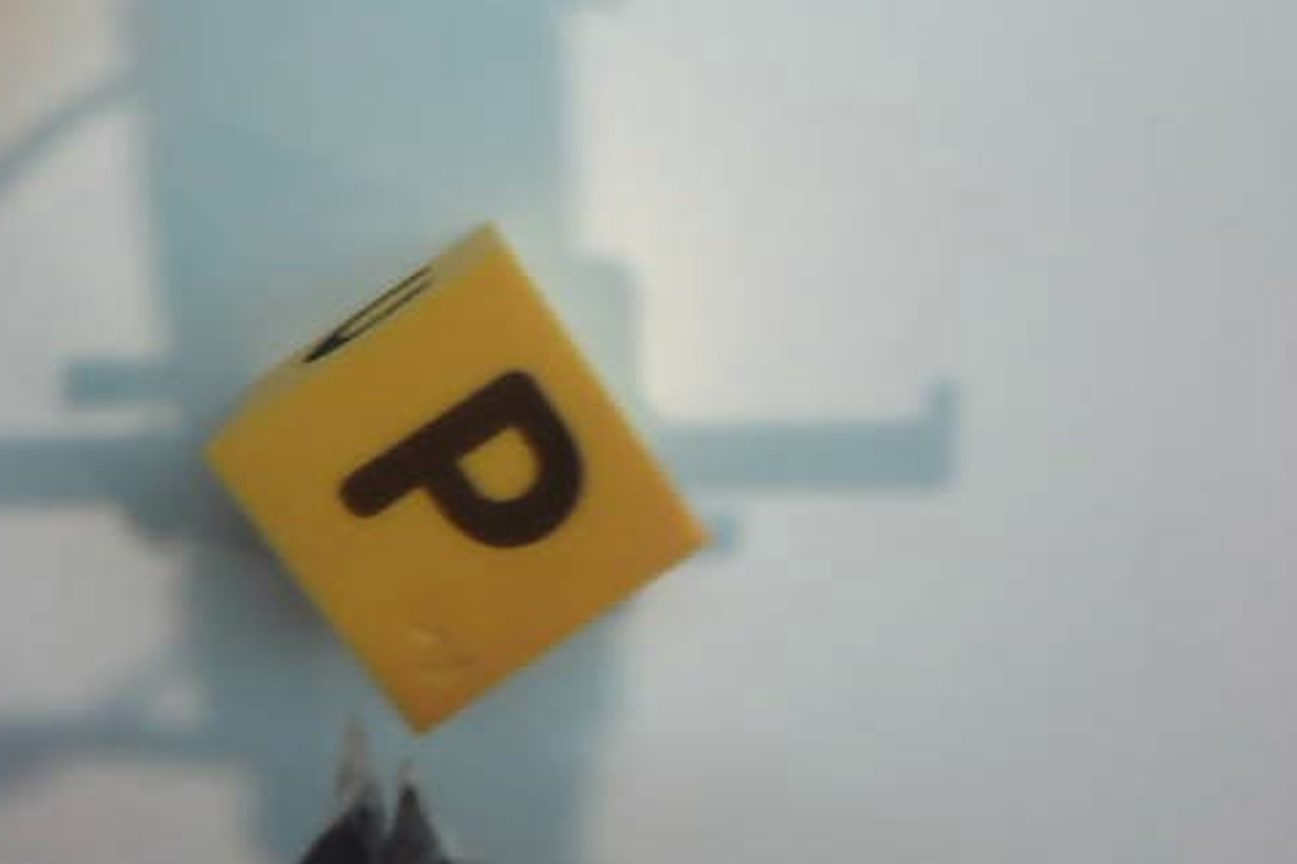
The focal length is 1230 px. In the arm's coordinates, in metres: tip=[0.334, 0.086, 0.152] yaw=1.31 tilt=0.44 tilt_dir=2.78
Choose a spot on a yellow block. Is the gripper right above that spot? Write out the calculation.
Yellow block: pixel (440, 464)
Where the gripper would land: (419, 548)
Offset right in the image: about 0.003 m
Offset up in the image: about 0.011 m
Image right, in the arm's axes = (cos(yaw), sin(yaw)) = (cos(1.31), sin(1.31)) = (0.258, 0.966)
Image up, in the arm's axes = (-sin(yaw), cos(yaw)) = (-0.966, 0.258)
Move = offset right * image right + offset up * image up = 0.003 * (0.258, 0.966) + 0.011 * (-0.966, 0.258) = (-0.010, 0.006) m
Goal = tip + move = (0.334, 0.086) + (-0.010, 0.006) = (0.324, 0.092) m
Distance to move = sqrt((-0.010)^2 + 0.006^2) = 0.012 m
Lined up (within 0.02 m)? 0.012 < 0.02, so yes
